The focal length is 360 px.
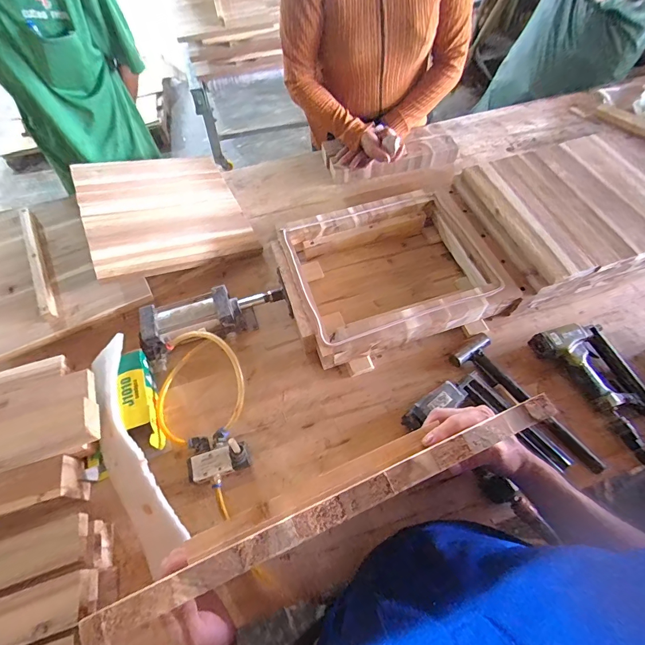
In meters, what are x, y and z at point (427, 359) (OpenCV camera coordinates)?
(0.211, 0.074, 0.728)

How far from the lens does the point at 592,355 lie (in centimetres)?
67.2

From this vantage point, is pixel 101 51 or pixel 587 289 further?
pixel 101 51

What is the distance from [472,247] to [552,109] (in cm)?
83.9

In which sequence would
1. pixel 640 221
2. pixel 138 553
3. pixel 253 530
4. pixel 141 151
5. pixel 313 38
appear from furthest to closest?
pixel 141 151
pixel 313 38
pixel 640 221
pixel 138 553
pixel 253 530

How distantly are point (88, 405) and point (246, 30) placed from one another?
1.532m

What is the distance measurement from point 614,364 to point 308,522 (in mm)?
676

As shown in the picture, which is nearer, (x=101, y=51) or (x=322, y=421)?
(x=322, y=421)

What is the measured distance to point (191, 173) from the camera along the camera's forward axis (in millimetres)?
997

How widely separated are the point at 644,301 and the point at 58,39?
53.84 inches

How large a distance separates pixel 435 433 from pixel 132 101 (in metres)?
1.181

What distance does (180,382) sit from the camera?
0.715 m

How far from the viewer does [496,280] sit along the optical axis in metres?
0.729

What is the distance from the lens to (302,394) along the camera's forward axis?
2.279ft

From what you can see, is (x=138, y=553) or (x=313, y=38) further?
(x=313, y=38)

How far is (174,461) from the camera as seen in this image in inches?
25.52

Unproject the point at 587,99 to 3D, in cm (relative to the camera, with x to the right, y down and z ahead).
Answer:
(89.0, -74.8, 122.1)

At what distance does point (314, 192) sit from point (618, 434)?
2.843 ft

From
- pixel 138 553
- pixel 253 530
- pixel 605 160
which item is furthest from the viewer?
pixel 605 160

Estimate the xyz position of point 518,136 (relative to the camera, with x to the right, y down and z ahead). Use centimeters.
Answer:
(63.5, -60.2, 117.7)

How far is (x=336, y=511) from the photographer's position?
28.1 cm

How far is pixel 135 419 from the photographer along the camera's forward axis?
0.624m

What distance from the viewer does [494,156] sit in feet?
3.648
